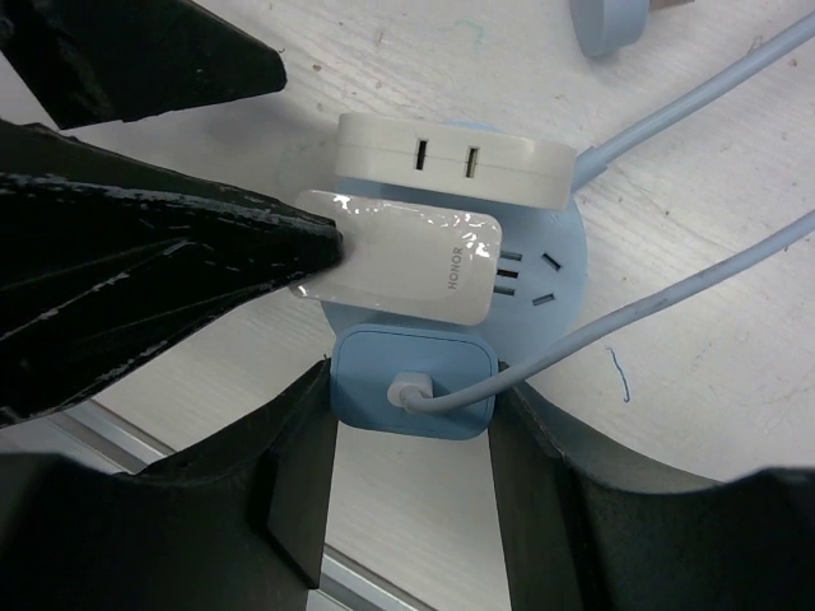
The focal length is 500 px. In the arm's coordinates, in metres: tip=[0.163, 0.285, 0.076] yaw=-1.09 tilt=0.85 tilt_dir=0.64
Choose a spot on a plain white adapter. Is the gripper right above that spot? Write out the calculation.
Plain white adapter: at (425, 155)
Spot straight below the gripper: (413, 373)
Gap right in the image ≈ 0.008 m
Gap up in the image ≈ 0.058 m
Image right, in the arm's axes = (cos(yaw), sin(yaw)) = (cos(-1.09), sin(-1.09)) = (0.462, -0.887)
Image up, in the arm's axes = (-sin(yaw), cos(yaw)) = (0.887, 0.462)
Move = gap right × image right + gap up × image up = 0.008 × (0.462, -0.887) + 0.058 × (0.887, 0.462) = (0.055, 0.020) m
Goal = tip + move = (0.163, 0.285) + (0.055, 0.020) = (0.218, 0.305) m
Length of the move = √(0.055² + 0.020²) = 0.059 m
Lined up (within 0.02 m)? 0.059 ≥ 0.02, so no
